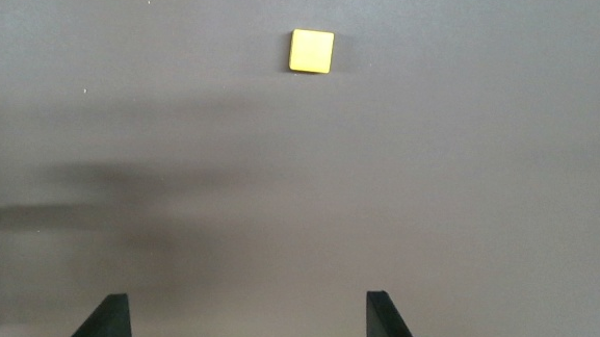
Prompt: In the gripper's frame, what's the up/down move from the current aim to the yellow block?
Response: Jog 14.6 centimetres up.

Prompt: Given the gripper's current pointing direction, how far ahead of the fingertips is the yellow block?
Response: Looks like 37.6 centimetres.

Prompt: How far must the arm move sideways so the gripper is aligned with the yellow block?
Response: Approximately 6.4 centimetres to the right.

